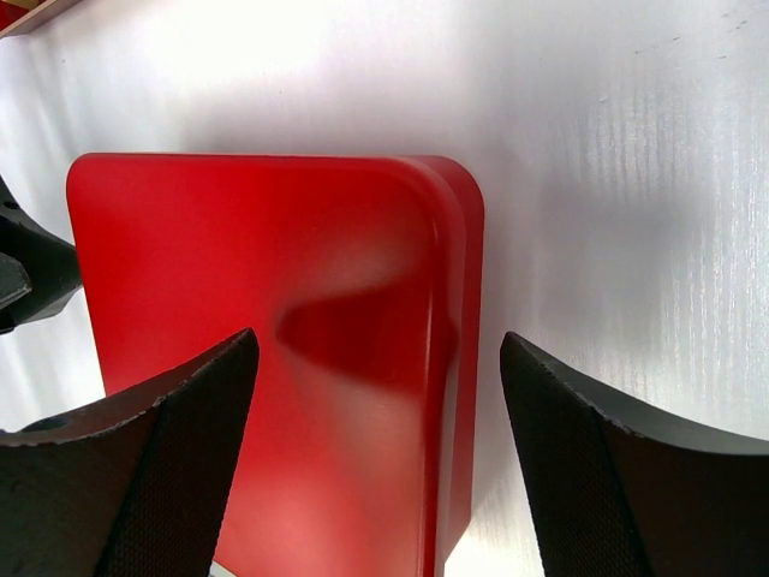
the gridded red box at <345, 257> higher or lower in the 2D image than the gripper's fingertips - Higher.
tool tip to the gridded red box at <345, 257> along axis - 15 millimeters.
